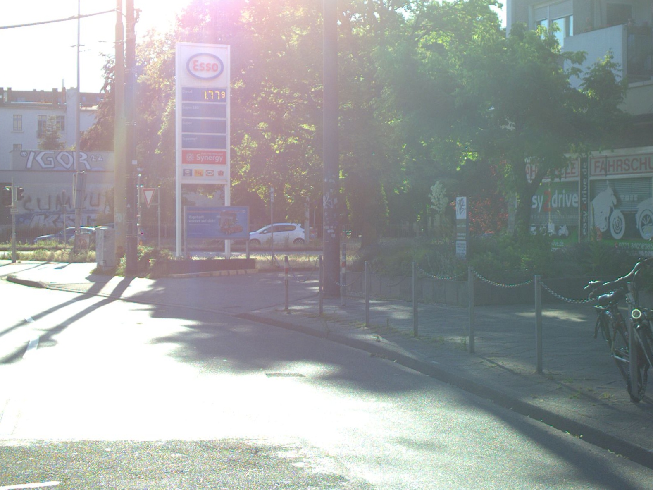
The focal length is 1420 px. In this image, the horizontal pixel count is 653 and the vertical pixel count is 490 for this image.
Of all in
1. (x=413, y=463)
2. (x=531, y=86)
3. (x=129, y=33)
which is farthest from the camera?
(x=129, y=33)

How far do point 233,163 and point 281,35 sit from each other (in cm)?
743

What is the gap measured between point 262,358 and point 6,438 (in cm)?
683

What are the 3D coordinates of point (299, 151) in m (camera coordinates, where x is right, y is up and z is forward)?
(-1.00, 3.37, 51.67)

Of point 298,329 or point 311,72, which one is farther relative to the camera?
point 311,72

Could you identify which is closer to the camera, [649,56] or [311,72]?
[649,56]

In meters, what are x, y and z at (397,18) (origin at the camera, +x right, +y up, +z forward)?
(2.53, 8.04, 50.54)

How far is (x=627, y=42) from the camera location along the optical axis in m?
30.8

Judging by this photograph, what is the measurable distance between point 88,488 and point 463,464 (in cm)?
253

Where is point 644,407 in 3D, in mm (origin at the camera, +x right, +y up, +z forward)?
(2502, -1267, 11121)

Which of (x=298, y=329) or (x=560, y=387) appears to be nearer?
(x=560, y=387)

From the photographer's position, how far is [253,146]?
51.5 metres

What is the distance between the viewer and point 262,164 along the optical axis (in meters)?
51.5

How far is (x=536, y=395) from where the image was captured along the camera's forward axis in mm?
12214

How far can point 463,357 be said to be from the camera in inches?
622

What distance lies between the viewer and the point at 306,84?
4894cm

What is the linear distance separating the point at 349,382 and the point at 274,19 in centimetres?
3776

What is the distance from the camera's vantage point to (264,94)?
49.9 metres

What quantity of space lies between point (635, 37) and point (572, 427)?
21.3 m

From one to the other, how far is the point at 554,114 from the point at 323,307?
5.57m

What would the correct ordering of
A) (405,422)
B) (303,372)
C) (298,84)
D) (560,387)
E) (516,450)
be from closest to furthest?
(516,450) < (405,422) < (560,387) < (303,372) < (298,84)

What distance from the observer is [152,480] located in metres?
8.51

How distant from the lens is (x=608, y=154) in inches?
1299
